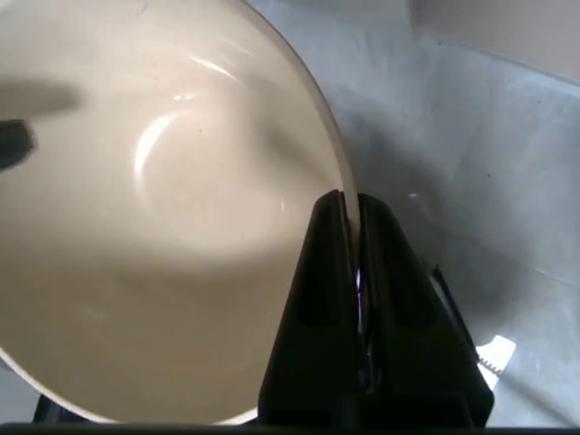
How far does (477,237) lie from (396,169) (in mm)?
168

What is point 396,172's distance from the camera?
2.089 ft

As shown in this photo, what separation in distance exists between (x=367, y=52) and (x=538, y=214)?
0.364m

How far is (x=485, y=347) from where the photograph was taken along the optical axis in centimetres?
63.8

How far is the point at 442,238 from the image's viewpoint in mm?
629

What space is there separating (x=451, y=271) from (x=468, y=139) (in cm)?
21.3

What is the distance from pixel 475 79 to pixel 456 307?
366 millimetres

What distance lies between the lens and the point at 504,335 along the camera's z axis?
620 mm

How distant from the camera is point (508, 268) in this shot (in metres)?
0.599

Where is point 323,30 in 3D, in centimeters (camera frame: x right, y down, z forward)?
(5.5, -30.3, 63.8)

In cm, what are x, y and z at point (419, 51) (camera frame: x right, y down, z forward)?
(20.0, -25.6, 59.2)

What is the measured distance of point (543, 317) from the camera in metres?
0.592

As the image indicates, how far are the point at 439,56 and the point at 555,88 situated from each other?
17.3cm

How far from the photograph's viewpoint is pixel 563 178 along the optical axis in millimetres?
550

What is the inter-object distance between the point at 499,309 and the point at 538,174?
8.76 inches

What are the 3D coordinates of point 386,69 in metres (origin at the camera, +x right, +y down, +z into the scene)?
(0.153, -0.234, 0.614)

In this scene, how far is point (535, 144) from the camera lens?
1.824 feet

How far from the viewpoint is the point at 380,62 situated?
615mm
